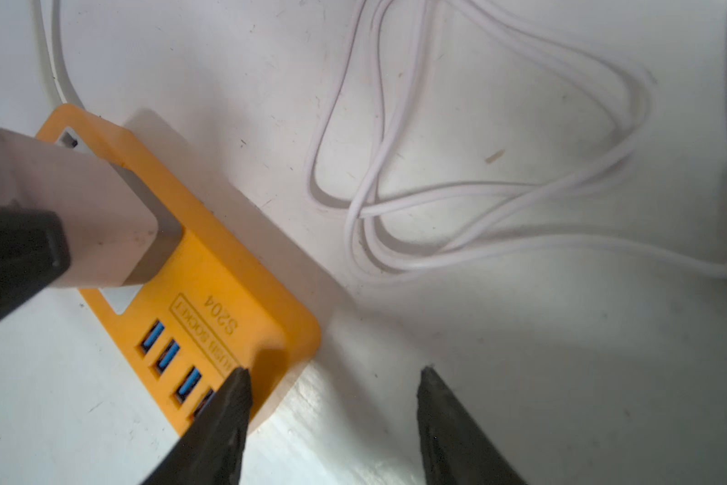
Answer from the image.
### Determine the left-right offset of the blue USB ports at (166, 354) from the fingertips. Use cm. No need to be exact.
left by 6 cm

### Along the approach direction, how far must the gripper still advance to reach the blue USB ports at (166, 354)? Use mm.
about 12 mm

